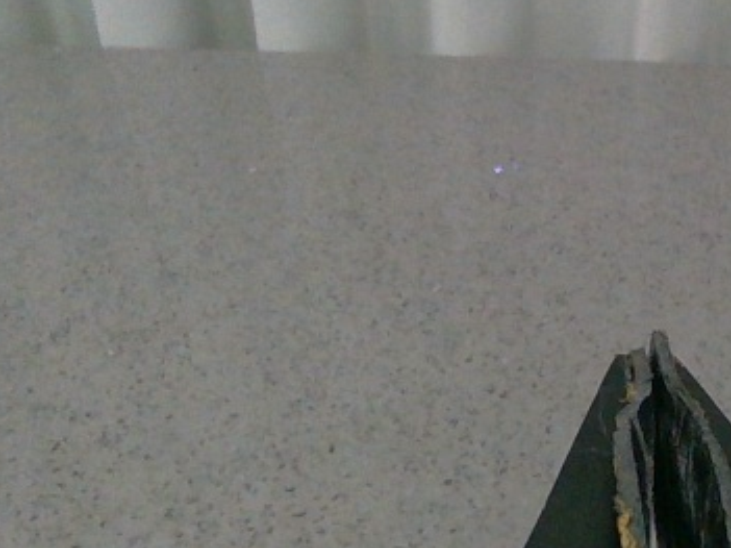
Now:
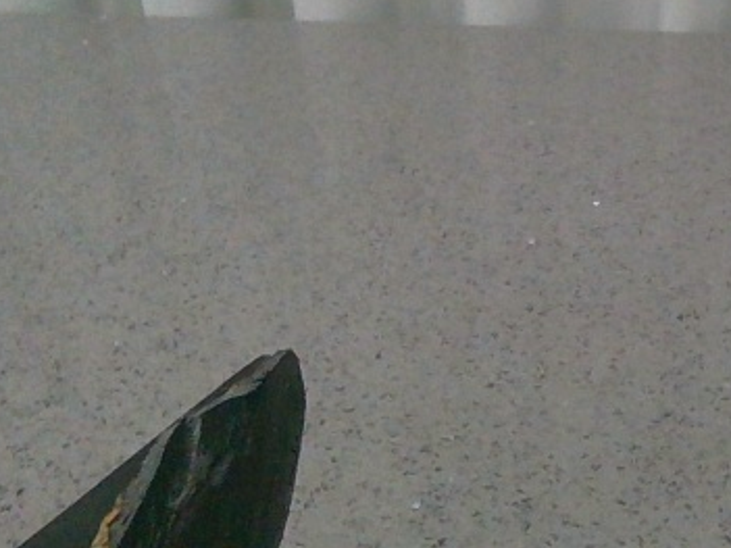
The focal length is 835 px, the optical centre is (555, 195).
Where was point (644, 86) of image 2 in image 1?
[615, 124]
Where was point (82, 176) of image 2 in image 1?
[27, 237]
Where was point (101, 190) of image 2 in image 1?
[46, 254]
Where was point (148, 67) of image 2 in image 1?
[103, 106]
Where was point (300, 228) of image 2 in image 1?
[255, 297]
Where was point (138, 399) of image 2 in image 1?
[76, 506]
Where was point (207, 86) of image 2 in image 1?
[163, 128]
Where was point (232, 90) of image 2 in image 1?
[189, 133]
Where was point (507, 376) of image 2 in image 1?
[465, 471]
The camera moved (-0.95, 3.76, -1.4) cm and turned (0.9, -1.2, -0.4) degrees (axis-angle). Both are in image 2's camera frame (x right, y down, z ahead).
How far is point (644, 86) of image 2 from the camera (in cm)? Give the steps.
Match in image 1: (615, 124)
Lens distortion: small
Corrected for the turn = (615, 124) rotated by (-0.9, 1.2, 0.4) degrees = (633, 138)
Disparity in y = 138 - 86 = 52 px
Pixels from centre = 138 - 195 = -57 px
Depth = (focal length * move down - pixels from centre * move ahead) / disparity = (835 * 3.76 - (-57) * (-1.4)) / 52 = (3139.6 - 79.8) / 52 = 3059.8 / 52 = 58.8 cm
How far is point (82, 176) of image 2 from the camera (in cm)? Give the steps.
Match in image 1: (27, 237)
Lens distortion: small
Corrected for the turn = (27, 237) rotated by (-0.9, 1.2, 0.4) degrees = (50, 246)
Disparity in y = 246 - 176 = 70 px
Pixels from centre = 246 - 195 = 51 px
Depth = (focal length * move down - pixels from centre * move ahead) / disparity = (835 * 3.76 - 51 * (-1.4)) / 70 = (3139.6 - (-71.4)) / 70 = 3211 / 70 = 45.9 cm
